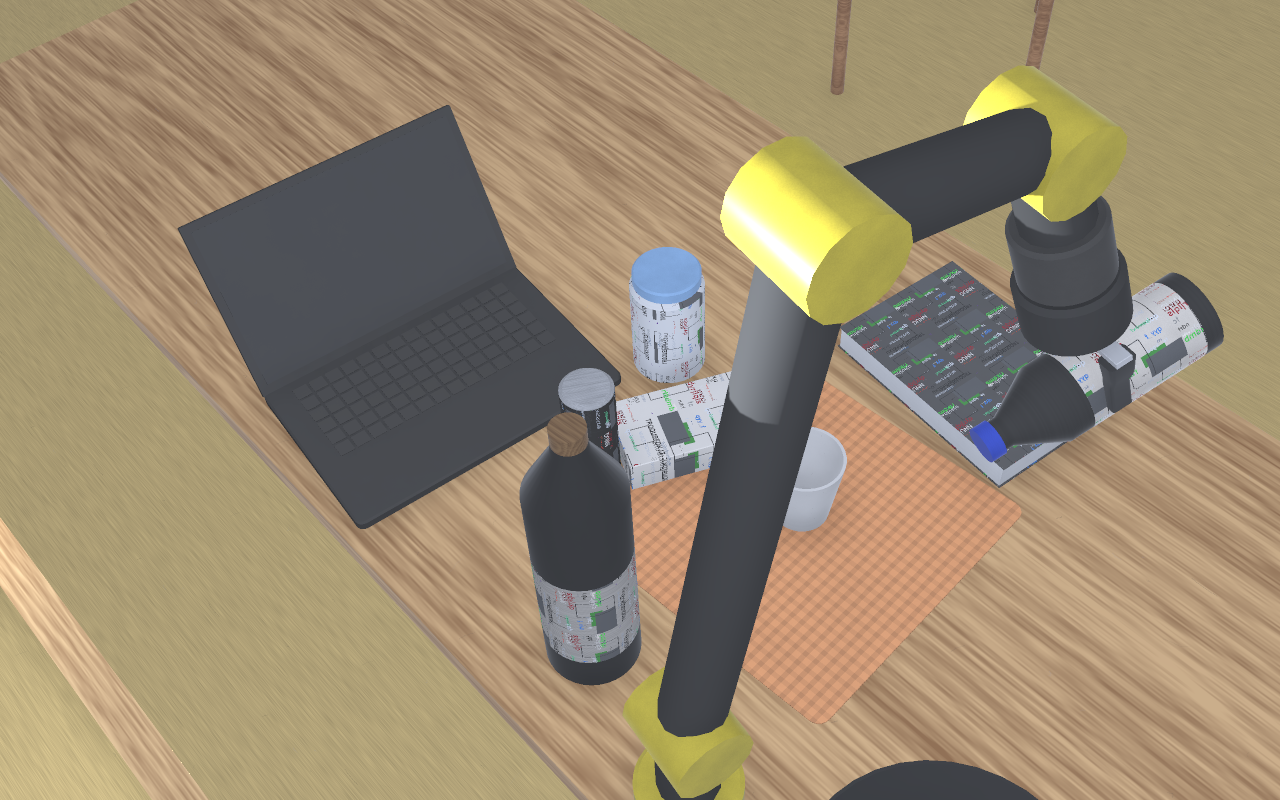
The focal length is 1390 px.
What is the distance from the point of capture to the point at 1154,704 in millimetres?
1213

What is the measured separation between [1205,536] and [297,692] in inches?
50.94

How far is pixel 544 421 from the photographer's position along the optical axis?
1.435 meters

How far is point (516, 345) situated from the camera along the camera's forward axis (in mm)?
1503

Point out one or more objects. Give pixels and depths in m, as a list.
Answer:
- jar (667,314): 1.389 m
- bottle (1077,381): 1.041 m

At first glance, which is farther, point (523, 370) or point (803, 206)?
point (523, 370)

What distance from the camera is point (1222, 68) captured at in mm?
2902

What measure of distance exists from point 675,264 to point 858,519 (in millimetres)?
312

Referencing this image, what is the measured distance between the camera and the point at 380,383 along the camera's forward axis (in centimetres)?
147.5

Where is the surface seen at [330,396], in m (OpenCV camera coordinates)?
(-0.326, -0.004, 1.465)

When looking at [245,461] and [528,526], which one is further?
[245,461]

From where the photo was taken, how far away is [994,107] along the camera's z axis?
886 millimetres

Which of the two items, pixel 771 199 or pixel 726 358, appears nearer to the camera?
pixel 771 199

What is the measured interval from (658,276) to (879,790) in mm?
540

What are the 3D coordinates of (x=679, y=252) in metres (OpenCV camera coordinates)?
(0.040, -0.150, 1.411)

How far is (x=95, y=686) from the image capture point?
69.7 cm

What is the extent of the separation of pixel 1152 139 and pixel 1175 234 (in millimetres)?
277

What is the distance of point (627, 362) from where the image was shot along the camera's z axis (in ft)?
4.914
